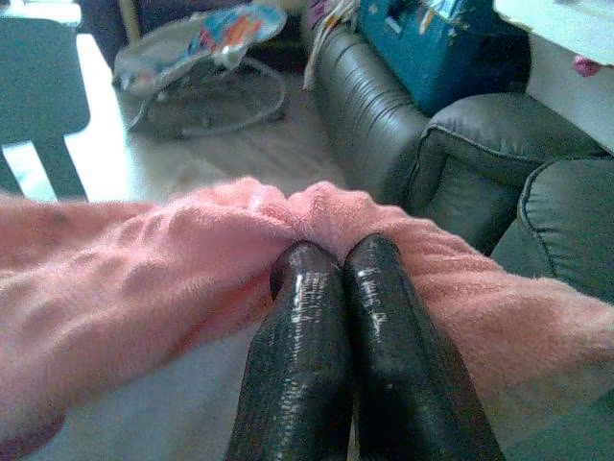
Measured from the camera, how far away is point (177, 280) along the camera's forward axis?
0.322 ft

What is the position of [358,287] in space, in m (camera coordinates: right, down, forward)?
(0.010, 0.011, 0.074)

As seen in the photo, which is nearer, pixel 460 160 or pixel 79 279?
pixel 79 279

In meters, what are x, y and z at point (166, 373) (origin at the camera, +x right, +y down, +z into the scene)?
(-0.033, 0.035, 0.093)

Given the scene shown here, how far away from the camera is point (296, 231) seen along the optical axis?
0.10m

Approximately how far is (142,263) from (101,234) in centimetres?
6.7

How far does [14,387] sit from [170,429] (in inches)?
1.34

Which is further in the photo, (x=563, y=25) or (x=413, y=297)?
(x=563, y=25)

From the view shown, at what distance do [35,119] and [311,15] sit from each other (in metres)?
1.02

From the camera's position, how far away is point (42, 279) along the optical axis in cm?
10.7

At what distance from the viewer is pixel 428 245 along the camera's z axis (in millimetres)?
107

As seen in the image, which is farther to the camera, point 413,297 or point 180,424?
point 180,424

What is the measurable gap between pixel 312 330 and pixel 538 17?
1.968 ft

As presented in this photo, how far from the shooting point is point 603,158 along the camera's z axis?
1.551 feet

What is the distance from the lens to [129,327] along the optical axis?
0.293ft

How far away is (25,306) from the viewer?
99 mm

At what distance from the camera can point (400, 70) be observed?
872 mm
